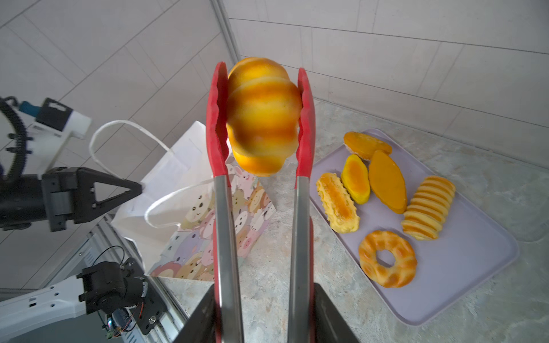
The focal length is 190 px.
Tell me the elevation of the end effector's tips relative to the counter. 15.0 inches
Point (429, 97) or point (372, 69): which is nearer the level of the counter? point (429, 97)
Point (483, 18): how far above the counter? 9.1 inches
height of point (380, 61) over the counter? 5.3 inches
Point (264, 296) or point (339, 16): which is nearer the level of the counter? point (264, 296)
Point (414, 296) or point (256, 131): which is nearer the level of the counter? point (414, 296)
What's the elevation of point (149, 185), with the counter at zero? 9.8 inches
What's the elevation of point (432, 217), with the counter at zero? 1.8 inches
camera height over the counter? 19.1 inches
